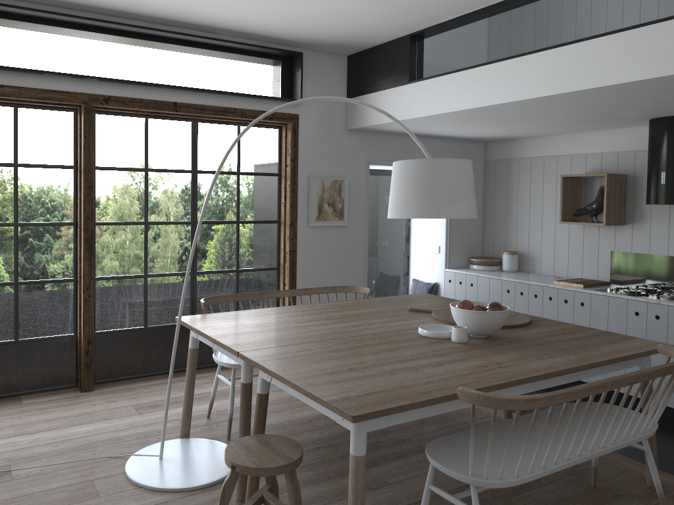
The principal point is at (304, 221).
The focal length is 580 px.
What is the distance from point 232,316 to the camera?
3600mm

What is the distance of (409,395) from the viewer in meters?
2.18

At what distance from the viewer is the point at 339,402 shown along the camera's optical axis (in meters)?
2.10

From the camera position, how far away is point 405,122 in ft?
16.4

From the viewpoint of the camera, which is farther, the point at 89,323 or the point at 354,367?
the point at 89,323

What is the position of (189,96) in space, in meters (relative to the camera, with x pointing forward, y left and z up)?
(4.73, 0.93, 1.01)

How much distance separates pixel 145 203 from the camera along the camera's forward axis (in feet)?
15.5

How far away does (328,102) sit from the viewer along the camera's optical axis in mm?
5418

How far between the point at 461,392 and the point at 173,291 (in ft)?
10.6

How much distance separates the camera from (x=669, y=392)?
257cm

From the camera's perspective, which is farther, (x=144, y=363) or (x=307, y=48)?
(x=307, y=48)

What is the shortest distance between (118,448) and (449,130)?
3.90m

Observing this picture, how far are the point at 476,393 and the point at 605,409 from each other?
1254mm

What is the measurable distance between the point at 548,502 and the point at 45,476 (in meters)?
2.58

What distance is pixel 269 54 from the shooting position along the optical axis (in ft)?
17.1

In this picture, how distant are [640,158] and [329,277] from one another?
2917mm

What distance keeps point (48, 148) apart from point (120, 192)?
0.62 m

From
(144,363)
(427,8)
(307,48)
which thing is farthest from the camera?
(307,48)

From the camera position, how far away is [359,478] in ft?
6.77

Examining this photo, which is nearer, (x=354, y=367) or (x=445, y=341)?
(x=354, y=367)

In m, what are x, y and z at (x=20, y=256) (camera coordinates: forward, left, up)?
(4.27, 2.08, -0.26)

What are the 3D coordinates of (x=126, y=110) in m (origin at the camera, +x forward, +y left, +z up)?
(4.55, 1.39, 0.87)

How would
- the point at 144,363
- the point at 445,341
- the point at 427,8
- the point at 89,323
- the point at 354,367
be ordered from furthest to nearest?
the point at 144,363
the point at 89,323
the point at 427,8
the point at 445,341
the point at 354,367
